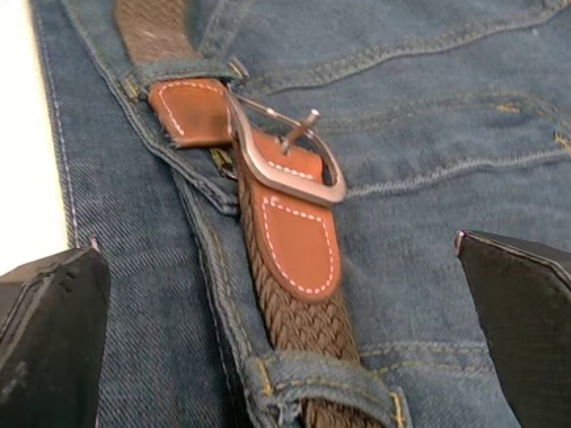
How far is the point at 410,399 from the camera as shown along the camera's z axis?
14.6 centimetres

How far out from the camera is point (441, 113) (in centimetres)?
23.2

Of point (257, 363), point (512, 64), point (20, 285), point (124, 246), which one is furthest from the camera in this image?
point (512, 64)

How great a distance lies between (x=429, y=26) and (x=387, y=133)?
90mm

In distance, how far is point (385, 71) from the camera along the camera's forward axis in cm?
24.4

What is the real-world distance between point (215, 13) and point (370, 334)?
163 millimetres

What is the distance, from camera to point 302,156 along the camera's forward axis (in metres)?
0.165

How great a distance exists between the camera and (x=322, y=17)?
26.3 centimetres

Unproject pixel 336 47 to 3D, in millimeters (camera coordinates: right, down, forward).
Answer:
(24, -78, 248)

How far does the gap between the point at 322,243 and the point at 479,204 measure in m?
0.082

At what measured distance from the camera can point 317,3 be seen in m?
0.270

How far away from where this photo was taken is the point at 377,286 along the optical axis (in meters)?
0.168

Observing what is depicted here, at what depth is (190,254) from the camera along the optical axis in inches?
6.02

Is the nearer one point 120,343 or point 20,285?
point 20,285

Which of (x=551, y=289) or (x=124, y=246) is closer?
(x=551, y=289)

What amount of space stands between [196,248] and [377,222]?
6.7 cm

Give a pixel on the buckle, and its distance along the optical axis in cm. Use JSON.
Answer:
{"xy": [286, 167], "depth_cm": 15.6}

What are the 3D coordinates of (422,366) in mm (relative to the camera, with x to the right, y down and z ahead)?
(40, 45, 154)
